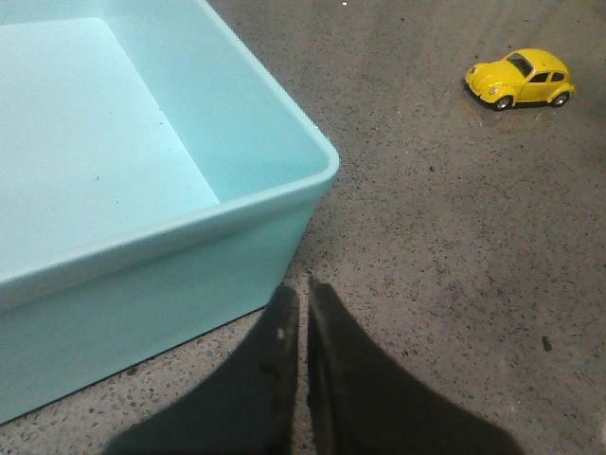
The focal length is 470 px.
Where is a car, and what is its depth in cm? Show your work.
Pixel: (528, 75)
Edge pixels: (466, 82), (569, 75)
Span in the image = sqrt((569 - 466)^2 + (82 - 75)^2) = 103 px
True span: about 9.2 cm
Depth = focal length * true span / span in the image = 470 * 9.2 / 103 = 42.0 cm
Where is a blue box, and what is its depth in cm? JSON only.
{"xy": [165, 175], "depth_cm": 28.4}
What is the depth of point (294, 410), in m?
0.060
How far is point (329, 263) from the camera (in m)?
0.271
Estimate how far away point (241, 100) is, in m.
0.217
